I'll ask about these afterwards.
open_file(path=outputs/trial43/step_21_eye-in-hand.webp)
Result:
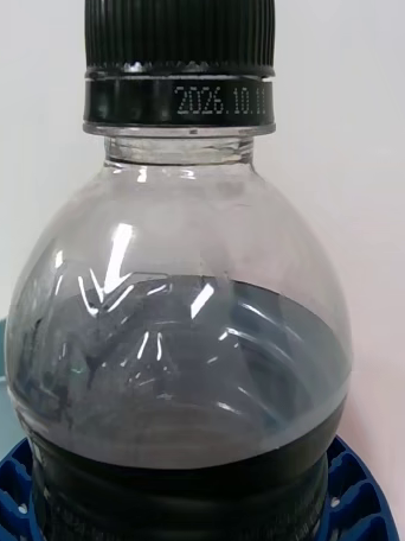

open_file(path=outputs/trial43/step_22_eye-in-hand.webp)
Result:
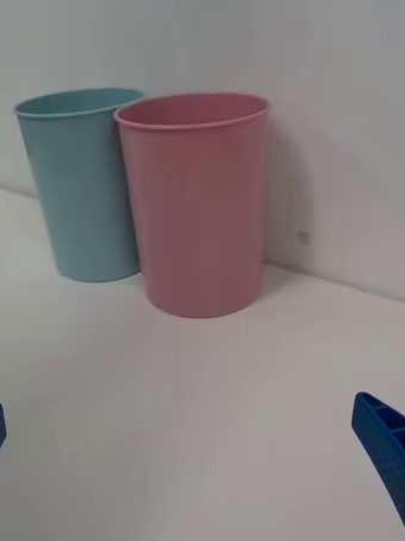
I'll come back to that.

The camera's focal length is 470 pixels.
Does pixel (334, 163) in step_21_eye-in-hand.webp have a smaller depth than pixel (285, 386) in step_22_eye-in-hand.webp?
yes
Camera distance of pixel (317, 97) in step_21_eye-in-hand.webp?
0.317m
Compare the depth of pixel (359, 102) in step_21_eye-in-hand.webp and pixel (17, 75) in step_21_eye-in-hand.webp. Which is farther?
pixel (17, 75) in step_21_eye-in-hand.webp
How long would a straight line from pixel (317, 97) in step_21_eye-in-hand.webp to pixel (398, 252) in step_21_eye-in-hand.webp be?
0.117m
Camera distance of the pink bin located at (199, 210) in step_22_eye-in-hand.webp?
0.471m
